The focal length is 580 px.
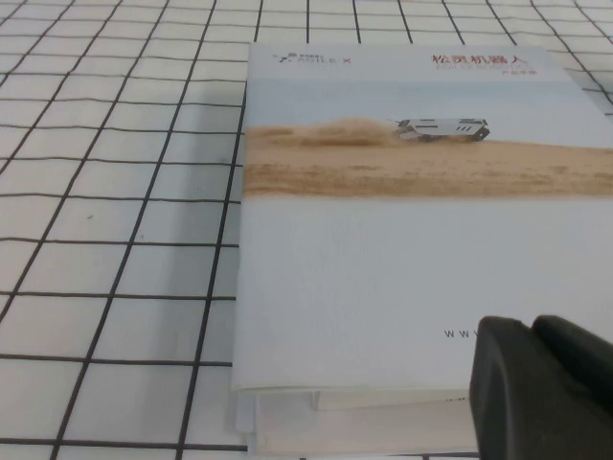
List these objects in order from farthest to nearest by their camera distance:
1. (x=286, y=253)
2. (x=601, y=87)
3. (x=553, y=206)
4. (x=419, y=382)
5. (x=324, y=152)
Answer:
1. (x=601, y=87)
2. (x=324, y=152)
3. (x=553, y=206)
4. (x=286, y=253)
5. (x=419, y=382)

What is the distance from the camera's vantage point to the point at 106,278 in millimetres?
310

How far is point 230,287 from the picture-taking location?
0.999ft

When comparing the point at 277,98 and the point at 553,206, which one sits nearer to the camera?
the point at 553,206

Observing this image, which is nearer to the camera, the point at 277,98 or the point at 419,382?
the point at 419,382

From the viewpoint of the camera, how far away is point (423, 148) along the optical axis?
0.314m

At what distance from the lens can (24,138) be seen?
1.357ft

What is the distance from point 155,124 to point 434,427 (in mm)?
296

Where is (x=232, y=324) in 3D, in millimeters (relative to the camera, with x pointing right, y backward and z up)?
(-34, -286, -43)

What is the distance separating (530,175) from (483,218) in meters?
0.047

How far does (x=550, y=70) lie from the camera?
392 millimetres

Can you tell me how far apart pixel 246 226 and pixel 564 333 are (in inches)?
6.99

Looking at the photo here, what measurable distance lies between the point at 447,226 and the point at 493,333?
0.543 ft

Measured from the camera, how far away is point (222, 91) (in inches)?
18.44

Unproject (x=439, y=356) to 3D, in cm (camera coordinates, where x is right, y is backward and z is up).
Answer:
(5.1, -21.3, -4.4)

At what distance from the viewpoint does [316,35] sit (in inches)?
21.88

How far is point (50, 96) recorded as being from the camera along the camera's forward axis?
1.511ft
